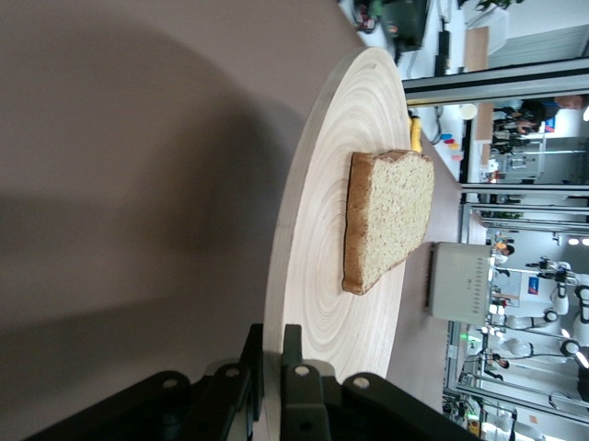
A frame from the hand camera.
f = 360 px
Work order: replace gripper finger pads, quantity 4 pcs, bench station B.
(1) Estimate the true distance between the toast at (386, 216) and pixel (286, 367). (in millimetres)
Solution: roughly 196 mm
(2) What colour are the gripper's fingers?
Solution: black
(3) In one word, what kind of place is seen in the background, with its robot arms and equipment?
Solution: lab
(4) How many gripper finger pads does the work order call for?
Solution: 4 pcs
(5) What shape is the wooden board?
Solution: round
